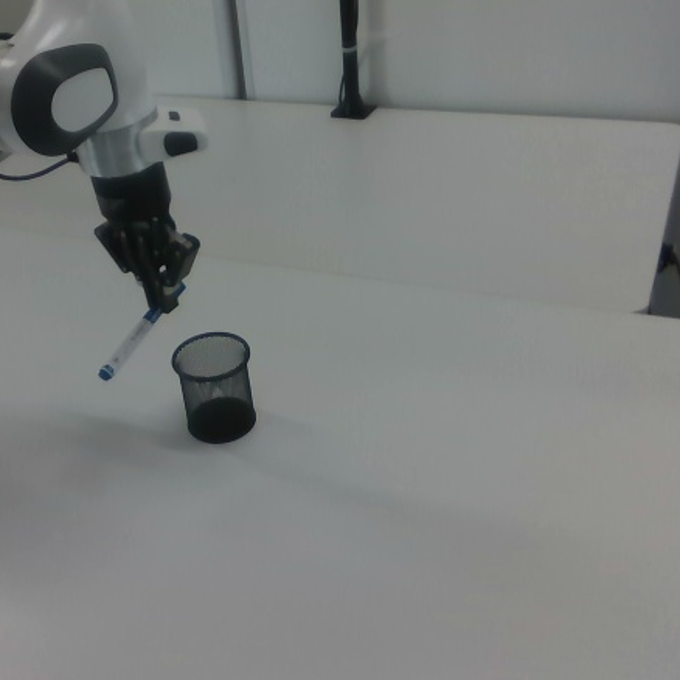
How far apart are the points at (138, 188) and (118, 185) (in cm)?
2.0
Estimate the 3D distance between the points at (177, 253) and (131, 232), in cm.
6.5
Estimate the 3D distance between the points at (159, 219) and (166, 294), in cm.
9.9
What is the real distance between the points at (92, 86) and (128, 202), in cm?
14.5
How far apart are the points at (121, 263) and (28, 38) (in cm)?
29.3
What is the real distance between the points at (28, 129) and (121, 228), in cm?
20.9
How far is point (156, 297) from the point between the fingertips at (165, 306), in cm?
1.5
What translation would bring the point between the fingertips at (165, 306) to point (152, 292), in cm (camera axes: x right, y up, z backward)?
-1.3, 1.5, 0.8
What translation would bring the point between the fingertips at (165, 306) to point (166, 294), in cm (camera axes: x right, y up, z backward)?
0.3, 1.3, 2.7
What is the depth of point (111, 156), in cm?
88.8
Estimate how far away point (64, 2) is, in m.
0.807
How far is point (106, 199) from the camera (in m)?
0.929
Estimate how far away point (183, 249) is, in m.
0.942
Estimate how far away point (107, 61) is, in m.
0.832
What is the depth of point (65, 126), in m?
0.798
